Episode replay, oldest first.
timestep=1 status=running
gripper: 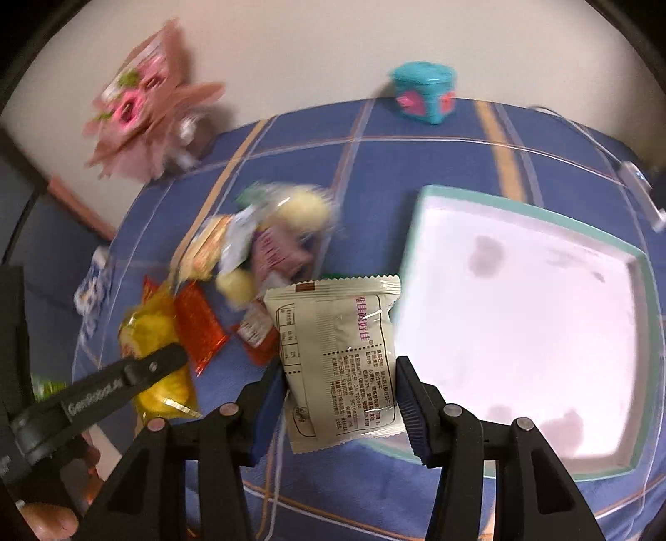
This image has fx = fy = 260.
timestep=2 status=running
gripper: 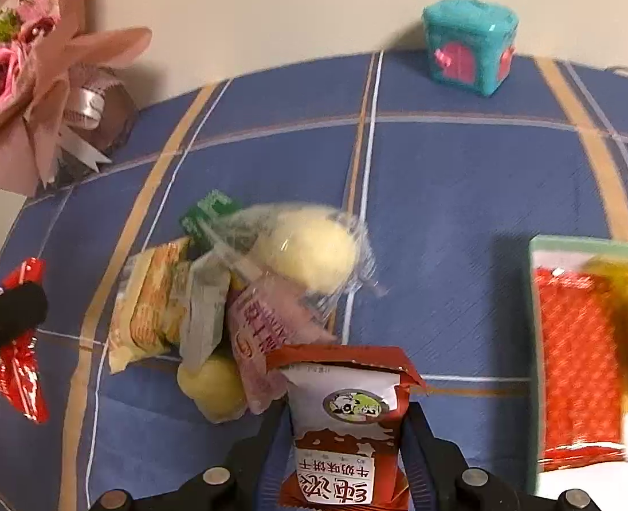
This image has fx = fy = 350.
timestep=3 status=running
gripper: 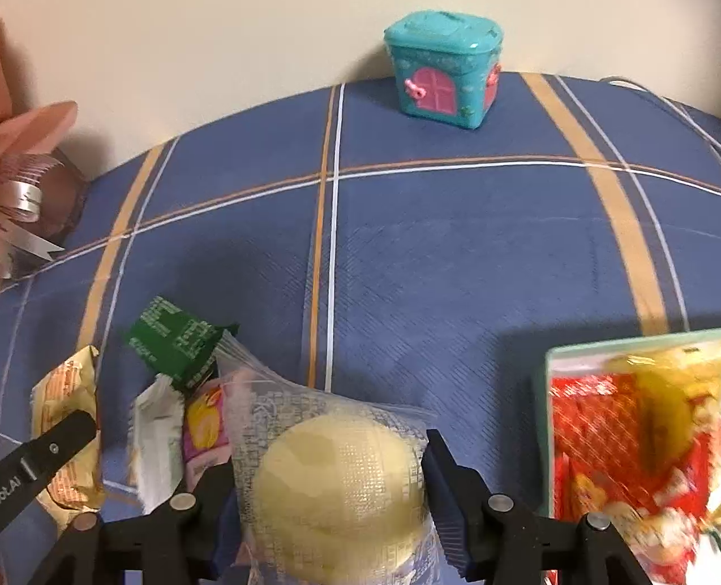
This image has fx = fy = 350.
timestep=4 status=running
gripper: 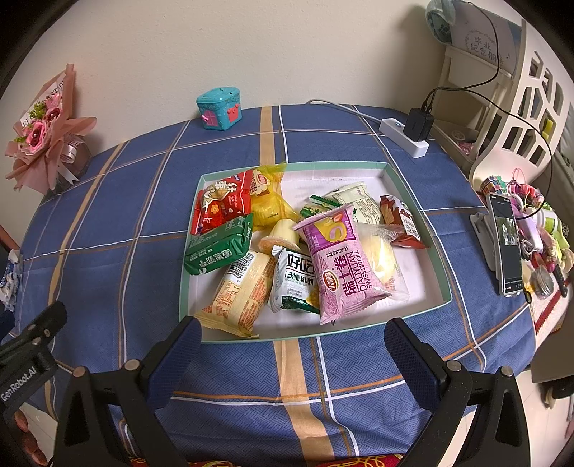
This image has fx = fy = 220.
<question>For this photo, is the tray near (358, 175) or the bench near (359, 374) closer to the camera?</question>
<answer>The bench</answer>
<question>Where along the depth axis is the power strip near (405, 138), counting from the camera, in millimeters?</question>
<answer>367 mm</answer>
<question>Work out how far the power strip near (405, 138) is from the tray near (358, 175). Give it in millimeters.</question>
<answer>176 mm</answer>
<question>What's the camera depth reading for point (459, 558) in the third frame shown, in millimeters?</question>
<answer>61 mm</answer>
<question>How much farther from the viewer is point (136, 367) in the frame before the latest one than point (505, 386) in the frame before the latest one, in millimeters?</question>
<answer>49 mm</answer>
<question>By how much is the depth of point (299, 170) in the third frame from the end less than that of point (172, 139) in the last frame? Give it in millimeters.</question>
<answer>123 mm</answer>
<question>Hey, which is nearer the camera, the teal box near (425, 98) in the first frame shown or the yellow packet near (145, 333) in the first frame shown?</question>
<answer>The yellow packet</answer>
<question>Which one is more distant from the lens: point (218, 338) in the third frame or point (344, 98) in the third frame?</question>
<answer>Point (344, 98) in the third frame</answer>
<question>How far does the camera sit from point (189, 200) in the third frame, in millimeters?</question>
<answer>281 mm</answer>
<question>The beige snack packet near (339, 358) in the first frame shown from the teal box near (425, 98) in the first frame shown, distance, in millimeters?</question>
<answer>355 mm</answer>
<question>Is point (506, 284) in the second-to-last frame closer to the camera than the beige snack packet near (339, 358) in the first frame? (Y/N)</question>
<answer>N</answer>
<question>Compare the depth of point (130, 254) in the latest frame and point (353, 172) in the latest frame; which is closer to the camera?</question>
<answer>Point (130, 254) in the latest frame</answer>
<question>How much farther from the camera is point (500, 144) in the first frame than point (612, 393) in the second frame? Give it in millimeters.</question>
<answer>120 mm</answer>
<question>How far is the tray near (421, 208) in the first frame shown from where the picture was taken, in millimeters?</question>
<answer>210 mm</answer>
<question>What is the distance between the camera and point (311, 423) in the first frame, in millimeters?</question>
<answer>101 mm</answer>
